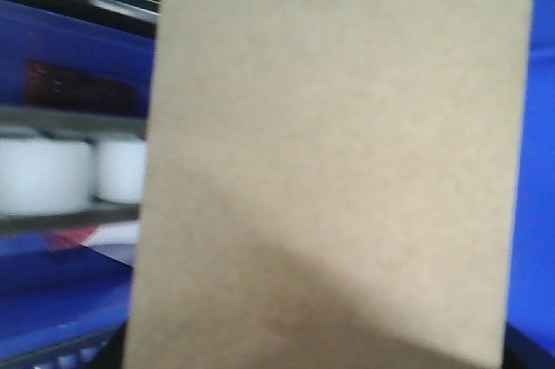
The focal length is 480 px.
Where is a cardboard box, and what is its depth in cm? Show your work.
Location: (327, 198)
Endpoints: (144, 201), (510, 232)
Size in pixels = √((510 - 144)² + (232 - 201)²) = 367 px
True size ≈ 5.9 cm
Distance = focal length · true size / size in pixels = 480 · 5.9 / 367 = 7.7 cm
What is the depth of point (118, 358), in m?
0.089
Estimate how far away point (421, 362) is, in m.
0.076
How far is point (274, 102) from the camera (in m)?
0.077
